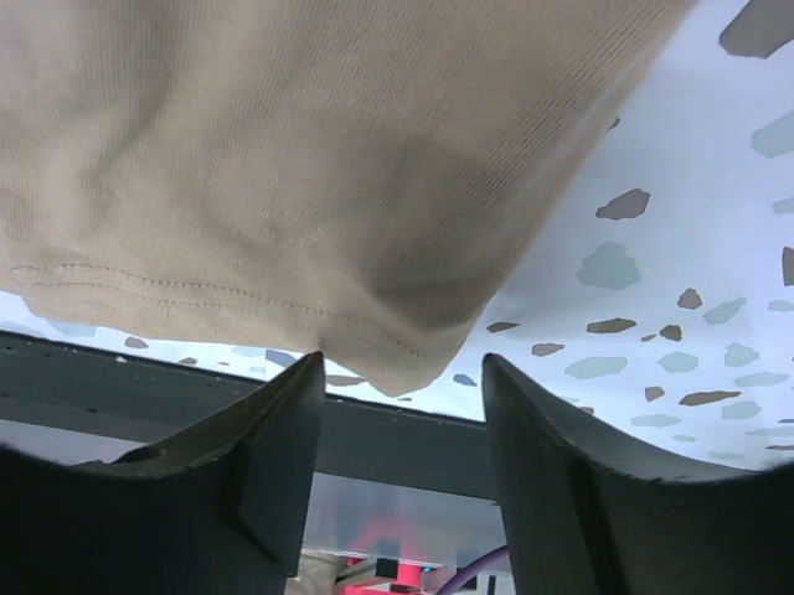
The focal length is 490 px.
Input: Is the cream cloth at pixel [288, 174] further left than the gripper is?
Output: Yes.
